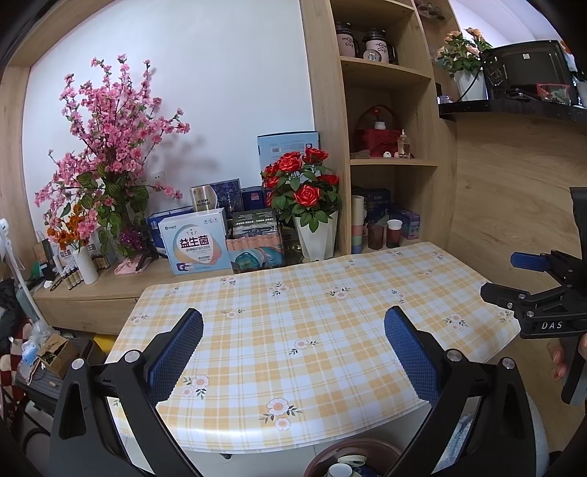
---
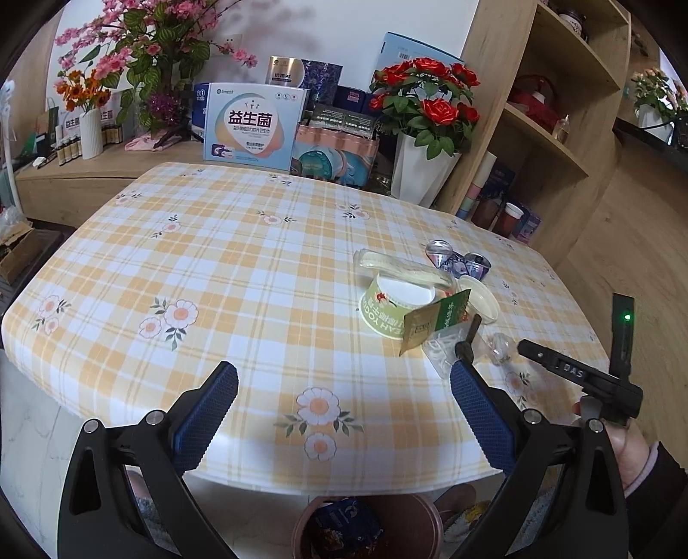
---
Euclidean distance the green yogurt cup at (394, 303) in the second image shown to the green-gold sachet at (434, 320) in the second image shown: 56 mm
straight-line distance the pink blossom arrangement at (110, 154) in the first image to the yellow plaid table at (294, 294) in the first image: 943 mm
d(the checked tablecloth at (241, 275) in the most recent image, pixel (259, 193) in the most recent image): 237 mm
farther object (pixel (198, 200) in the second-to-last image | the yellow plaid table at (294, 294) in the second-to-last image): pixel (198, 200) in the second-to-last image
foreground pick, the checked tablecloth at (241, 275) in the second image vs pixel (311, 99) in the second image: the checked tablecloth at (241, 275) in the second image
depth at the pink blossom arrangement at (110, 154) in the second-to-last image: 675 mm
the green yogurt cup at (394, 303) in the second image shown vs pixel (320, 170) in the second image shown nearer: the green yogurt cup at (394, 303) in the second image shown
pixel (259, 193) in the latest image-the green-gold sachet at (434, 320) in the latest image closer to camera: the green-gold sachet at (434, 320) in the latest image
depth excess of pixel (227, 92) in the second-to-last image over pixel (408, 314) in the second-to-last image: 350 mm
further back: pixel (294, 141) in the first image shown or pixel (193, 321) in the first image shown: pixel (294, 141) in the first image shown
